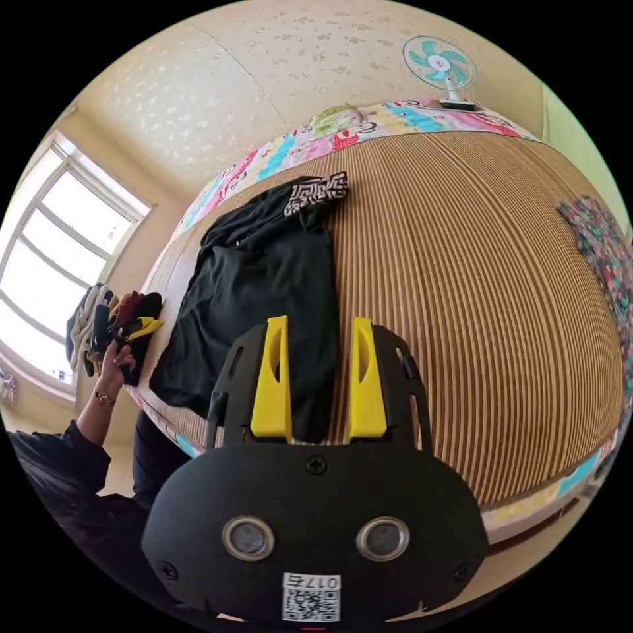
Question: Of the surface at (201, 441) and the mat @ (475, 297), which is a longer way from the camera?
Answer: The surface at (201, 441)

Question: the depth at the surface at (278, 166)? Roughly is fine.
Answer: 73 cm

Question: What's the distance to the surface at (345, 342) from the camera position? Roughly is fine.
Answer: 28 cm

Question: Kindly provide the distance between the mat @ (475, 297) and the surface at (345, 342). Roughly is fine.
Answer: 22 cm

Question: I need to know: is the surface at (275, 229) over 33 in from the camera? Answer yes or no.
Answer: No

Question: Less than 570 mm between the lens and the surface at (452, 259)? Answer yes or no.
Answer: Yes

